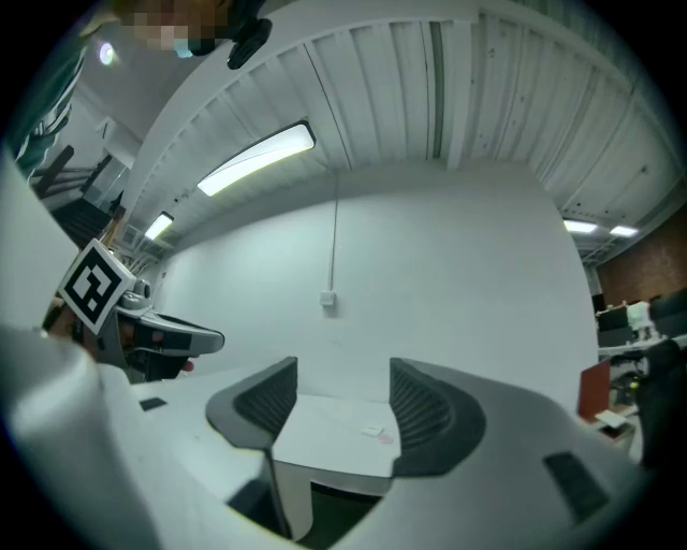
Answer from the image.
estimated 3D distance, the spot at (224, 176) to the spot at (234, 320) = 122.6 centimetres
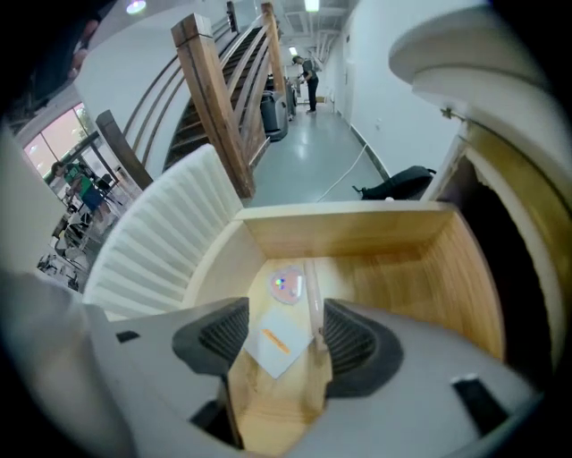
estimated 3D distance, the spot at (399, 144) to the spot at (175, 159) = 252.0 centimetres
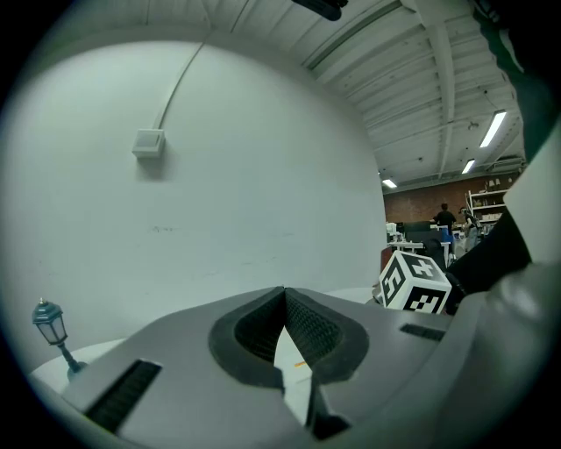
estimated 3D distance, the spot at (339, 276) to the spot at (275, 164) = 72.8 centimetres
